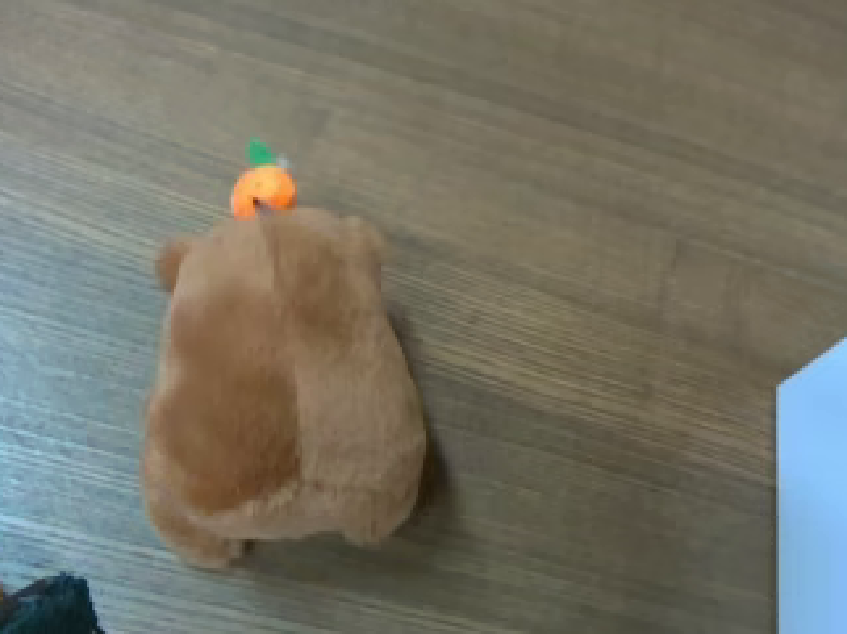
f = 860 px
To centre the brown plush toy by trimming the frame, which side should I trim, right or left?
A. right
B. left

A.

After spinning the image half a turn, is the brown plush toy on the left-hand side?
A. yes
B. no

B.

